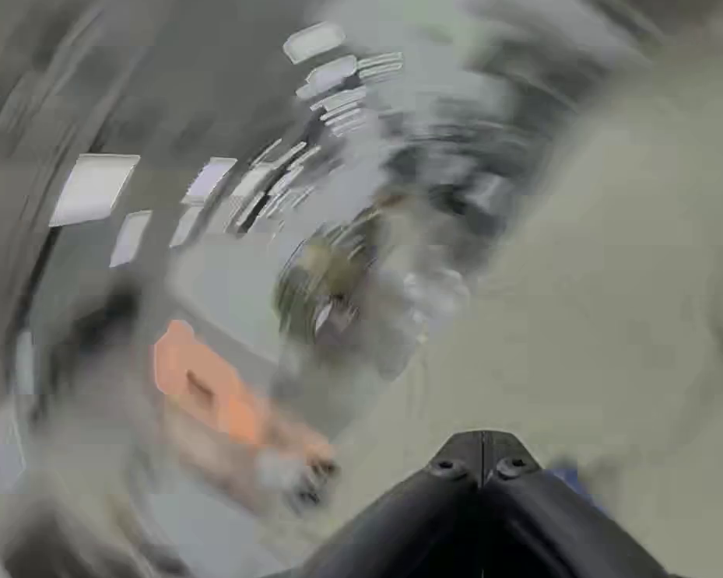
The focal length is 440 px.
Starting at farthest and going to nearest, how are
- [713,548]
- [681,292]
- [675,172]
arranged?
[675,172], [681,292], [713,548]

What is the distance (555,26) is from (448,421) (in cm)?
342.7

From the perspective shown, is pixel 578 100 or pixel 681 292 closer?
pixel 681 292

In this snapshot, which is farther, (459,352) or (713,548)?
(459,352)

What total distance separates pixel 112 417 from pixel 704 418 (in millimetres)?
7926

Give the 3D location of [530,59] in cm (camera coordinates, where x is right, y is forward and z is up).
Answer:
(160.2, 377.3, 231.5)

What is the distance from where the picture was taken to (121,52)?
3.01m

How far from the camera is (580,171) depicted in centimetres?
93.5

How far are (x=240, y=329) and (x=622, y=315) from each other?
23.552 ft

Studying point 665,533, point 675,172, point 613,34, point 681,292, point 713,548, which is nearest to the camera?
point 713,548

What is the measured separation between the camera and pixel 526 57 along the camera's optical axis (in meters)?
3.77

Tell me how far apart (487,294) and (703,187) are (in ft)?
1.92

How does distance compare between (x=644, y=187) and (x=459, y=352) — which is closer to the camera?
(x=644, y=187)

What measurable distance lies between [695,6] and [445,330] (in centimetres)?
111.8

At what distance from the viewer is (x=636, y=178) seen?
0.67 meters

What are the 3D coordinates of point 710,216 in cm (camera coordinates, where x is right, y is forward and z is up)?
(44.5, 43.9, 8.8)

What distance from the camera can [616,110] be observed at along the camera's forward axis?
36.87 inches

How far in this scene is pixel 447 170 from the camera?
4.24 metres

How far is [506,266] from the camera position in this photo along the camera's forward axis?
3.332ft

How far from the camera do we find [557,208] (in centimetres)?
93.9

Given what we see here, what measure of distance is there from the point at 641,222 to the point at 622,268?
0.302ft

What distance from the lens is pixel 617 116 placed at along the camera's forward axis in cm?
90.8

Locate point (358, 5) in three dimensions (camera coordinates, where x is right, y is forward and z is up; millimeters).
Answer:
(-264, 5716, 4175)
